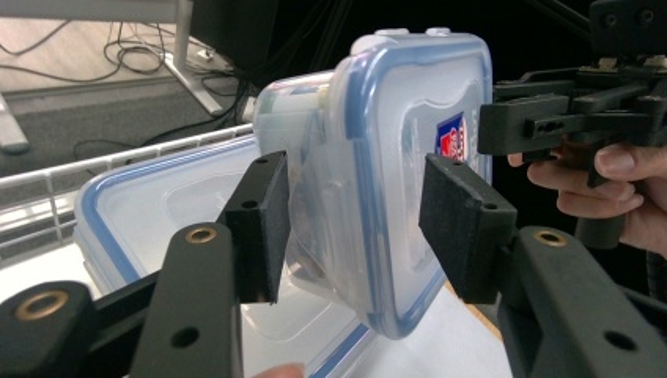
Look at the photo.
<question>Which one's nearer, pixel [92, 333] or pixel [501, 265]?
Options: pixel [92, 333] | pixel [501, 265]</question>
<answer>pixel [92, 333]</answer>
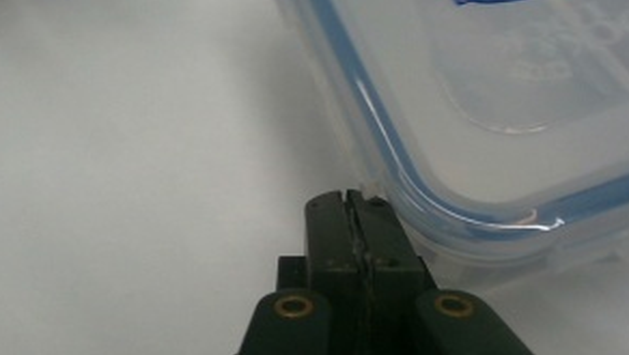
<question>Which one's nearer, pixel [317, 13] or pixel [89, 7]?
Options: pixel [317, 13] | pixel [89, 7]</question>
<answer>pixel [317, 13]</answer>
